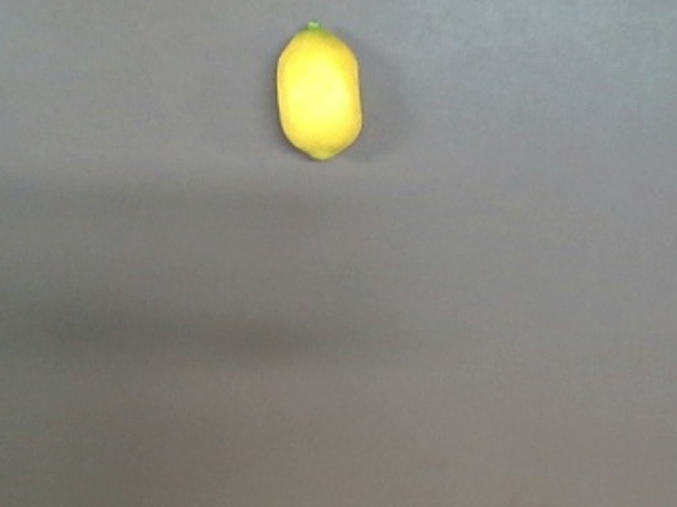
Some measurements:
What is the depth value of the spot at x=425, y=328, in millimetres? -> The spot at x=425, y=328 sits about 592 millimetres away.
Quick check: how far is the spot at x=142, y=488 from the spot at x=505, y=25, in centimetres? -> My estimate is 48.3 centimetres.
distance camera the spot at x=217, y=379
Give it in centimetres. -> 61.6 centimetres.
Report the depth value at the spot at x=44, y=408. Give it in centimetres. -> It's roughly 63.5 centimetres from the lens.
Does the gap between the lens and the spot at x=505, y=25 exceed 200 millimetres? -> yes
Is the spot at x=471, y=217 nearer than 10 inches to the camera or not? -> no
